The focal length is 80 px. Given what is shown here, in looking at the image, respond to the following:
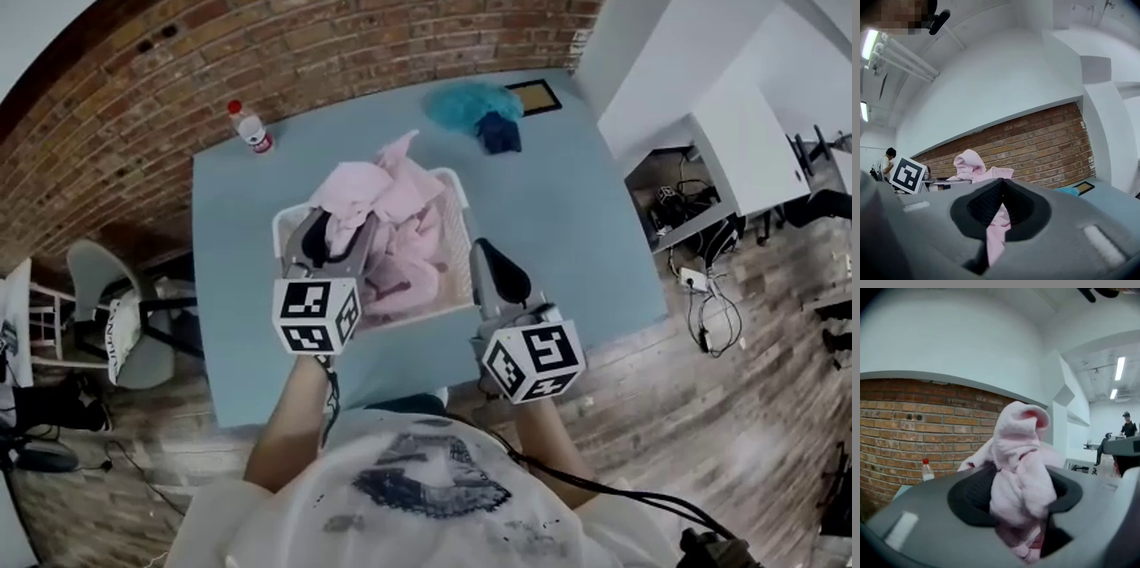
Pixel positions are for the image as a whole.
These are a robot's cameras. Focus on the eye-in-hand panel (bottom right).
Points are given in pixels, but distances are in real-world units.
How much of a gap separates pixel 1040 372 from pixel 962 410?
87.1 centimetres

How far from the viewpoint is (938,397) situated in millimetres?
462

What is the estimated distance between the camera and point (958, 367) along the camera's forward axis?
0.385m

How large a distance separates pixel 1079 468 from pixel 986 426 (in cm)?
269.4

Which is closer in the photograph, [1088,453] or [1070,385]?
[1070,385]

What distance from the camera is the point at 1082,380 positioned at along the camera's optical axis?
181.5 cm

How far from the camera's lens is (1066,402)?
0.826m

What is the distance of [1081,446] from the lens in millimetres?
1998

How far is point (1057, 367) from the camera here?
63.6cm

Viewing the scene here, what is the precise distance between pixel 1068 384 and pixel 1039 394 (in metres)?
0.370

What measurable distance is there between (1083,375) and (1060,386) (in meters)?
2.717

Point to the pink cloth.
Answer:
(1021, 474)

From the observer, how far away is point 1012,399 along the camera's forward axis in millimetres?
723

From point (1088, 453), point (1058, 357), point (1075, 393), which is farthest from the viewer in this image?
point (1088, 453)

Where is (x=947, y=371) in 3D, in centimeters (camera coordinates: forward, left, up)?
(36.1, 29.5, 29.6)

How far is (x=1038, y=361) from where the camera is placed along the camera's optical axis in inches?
28.38

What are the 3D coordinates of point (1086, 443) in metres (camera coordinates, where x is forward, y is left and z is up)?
(2.549, -3.904, -0.759)

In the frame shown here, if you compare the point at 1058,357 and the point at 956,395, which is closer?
the point at 956,395
